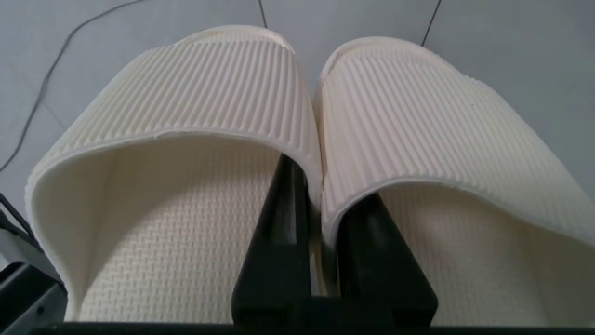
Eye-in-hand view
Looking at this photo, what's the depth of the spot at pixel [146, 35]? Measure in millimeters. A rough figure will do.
873 mm

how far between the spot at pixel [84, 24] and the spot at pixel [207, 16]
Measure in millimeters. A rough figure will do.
394 mm

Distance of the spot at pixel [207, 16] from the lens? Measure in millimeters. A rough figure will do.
872 mm

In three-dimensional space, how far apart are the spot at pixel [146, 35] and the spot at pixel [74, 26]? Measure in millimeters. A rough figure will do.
255 mm

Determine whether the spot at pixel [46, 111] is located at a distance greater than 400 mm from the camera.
yes

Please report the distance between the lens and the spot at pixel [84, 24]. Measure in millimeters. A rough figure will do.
924 mm

